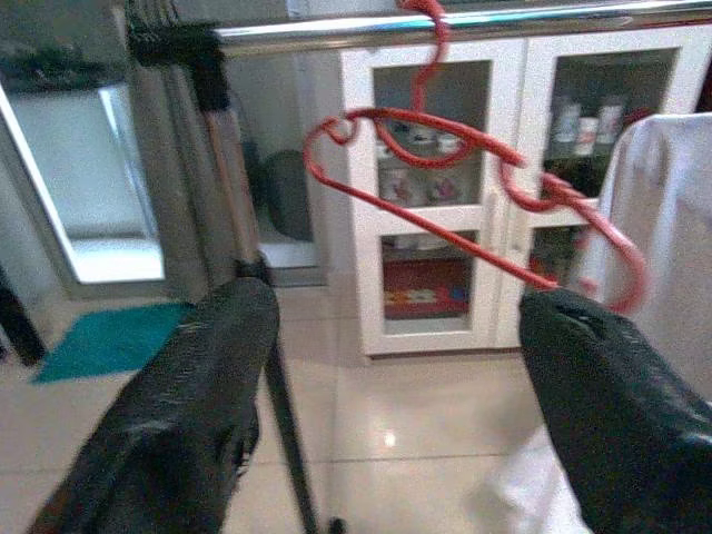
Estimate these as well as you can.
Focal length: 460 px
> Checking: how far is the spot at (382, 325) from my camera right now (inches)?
Maybe 47.6 inches.
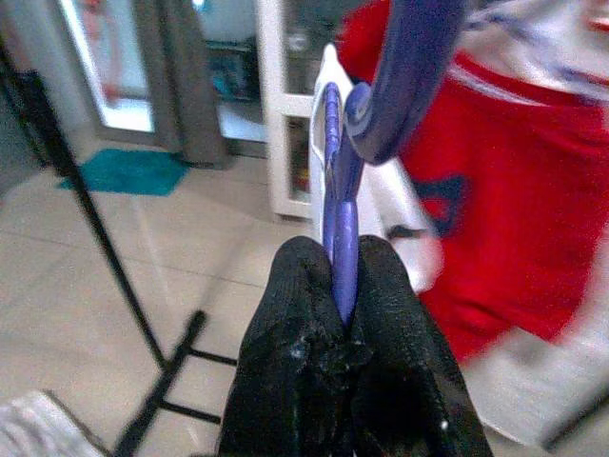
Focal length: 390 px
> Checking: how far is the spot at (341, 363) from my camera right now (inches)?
Maybe 2.5 inches.
